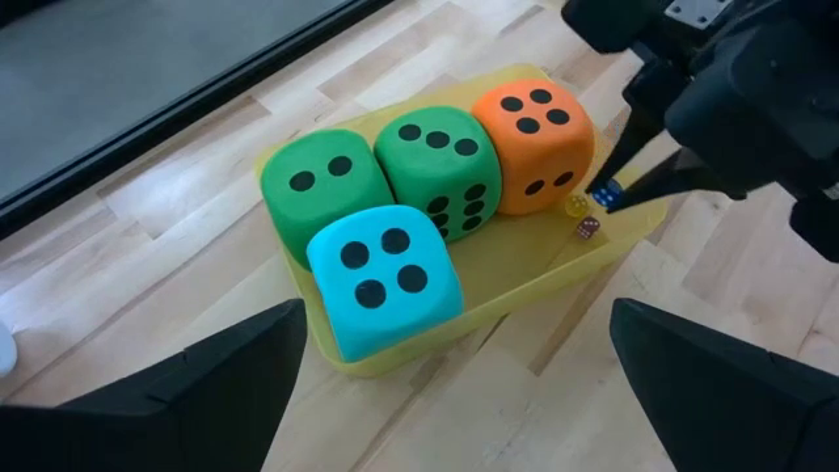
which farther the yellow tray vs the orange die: the orange die
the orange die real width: 0.074 m
